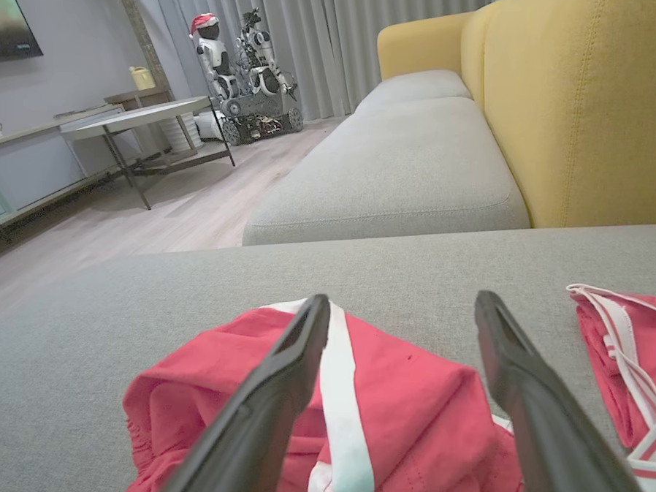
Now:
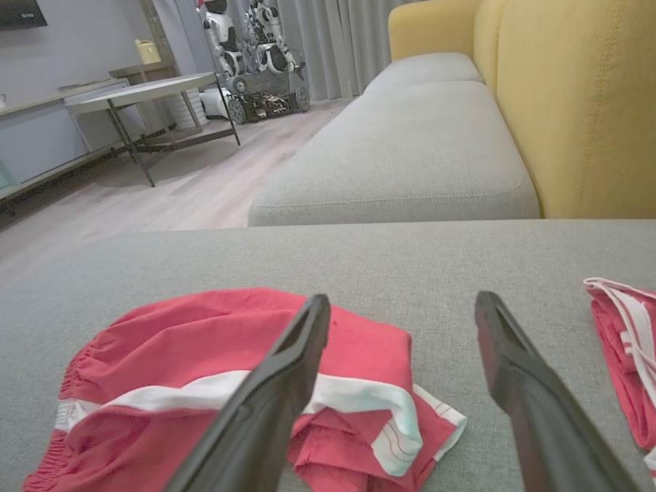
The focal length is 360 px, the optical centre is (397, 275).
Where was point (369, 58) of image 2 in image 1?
[360, 77]
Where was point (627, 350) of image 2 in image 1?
[610, 353]
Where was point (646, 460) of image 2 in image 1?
[629, 459]
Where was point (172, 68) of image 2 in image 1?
[166, 93]
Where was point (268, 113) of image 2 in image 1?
[262, 134]
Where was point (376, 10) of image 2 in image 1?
[365, 32]
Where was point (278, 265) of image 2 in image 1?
[271, 282]
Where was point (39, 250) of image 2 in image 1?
[36, 276]
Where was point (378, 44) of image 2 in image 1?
[369, 64]
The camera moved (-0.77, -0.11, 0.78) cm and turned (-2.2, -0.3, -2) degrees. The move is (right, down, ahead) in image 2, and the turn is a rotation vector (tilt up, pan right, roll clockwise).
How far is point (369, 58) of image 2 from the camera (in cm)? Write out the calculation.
In image 1: (360, 77)
Lens distortion: small
Without the rotation = (360, 77) rotated by (2.2, 0.3, 2) degrees = (368, 58)
Shift in x = 368 − 369 = -1 px, too small to triangulate
Estimated depth ≈ 343.9 cm
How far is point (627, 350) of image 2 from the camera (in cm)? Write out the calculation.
In image 1: (610, 353)
Lens distortion: small
Without the rotation = (610, 353) rotated by (2.2, 0.3, 2) degrees = (608, 346)
Shift in x = 608 − 627 = -19 px
Pixels from centre = 608 − 397 = 211 px
Depth = (focal length × move right − pixels from centre × move ahead) ÷ shift = (360 × (-0.77) − 211 × 0.78) ÷ (-19) = (-277.2 − 164.58) ÷ (-19) = -441.78 ÷ (-19) = 23.3 cm
